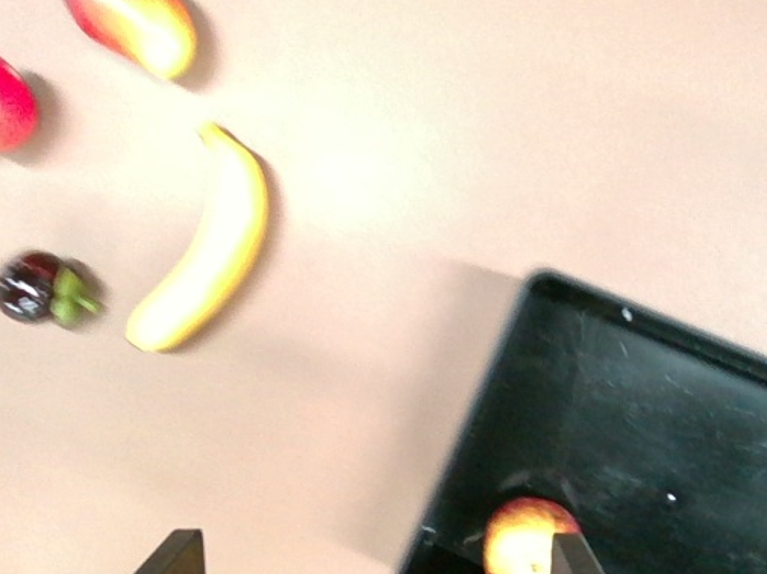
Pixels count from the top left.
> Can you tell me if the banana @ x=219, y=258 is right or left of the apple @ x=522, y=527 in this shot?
left
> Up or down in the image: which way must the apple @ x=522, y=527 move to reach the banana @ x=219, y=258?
up
